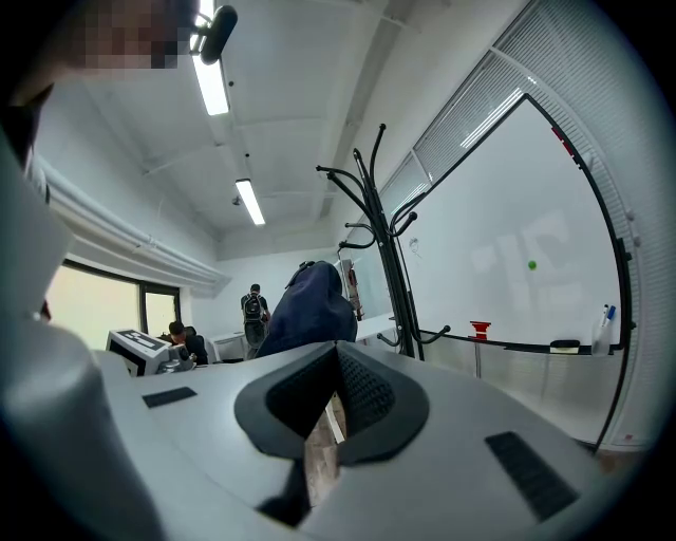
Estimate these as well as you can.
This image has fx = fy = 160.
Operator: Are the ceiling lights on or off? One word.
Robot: On
Operator: i need the depth for the point at 324,230
Report lengths in feet.
Robot: 12.9 feet.
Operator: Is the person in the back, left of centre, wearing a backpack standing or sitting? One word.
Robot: Standing
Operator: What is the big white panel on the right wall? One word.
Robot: Whiteboard
Operator: Depth reading at the coat stand @ 386,244 in feet?
Robot: 1.5 feet.
Operator: Tell me how far into the scene the point at 354,162 sits, measured from the camera. Report lengths in feet.
Robot: 7.6 feet.
